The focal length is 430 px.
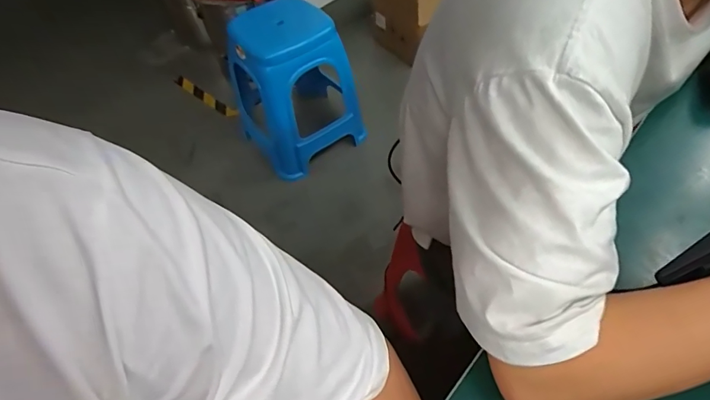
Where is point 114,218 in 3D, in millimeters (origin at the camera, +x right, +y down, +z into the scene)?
(-95, 7, 169)

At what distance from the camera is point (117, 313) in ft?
0.559

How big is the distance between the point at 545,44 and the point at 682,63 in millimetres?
237

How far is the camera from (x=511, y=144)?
0.280 metres

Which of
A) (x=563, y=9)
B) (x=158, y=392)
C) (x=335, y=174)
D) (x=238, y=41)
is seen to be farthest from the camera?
(x=335, y=174)

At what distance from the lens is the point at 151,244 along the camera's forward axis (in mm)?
179

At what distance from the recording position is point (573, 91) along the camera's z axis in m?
0.256

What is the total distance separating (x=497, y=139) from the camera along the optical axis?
0.291m

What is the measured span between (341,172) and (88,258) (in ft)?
4.523

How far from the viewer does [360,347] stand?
290 mm

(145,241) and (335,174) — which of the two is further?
(335,174)

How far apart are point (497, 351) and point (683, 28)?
1.072ft

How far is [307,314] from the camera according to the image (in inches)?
10.17

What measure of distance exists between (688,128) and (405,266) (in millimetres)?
567

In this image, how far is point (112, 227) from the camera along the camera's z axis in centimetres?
16.8

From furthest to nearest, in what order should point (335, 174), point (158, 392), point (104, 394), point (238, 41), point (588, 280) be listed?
point (335, 174) > point (238, 41) > point (588, 280) > point (158, 392) > point (104, 394)

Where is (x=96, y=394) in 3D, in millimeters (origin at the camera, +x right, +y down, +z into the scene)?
(-104, 78, 173)

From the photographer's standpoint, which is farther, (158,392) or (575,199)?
(575,199)

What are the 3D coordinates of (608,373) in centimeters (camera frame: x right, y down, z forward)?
(16.7, 11.4, 28.3)

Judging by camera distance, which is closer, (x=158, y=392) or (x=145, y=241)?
(x=145, y=241)

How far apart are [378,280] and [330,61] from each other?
0.715 metres

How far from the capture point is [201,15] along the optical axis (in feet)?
5.572

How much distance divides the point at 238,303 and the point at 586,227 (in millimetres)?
221
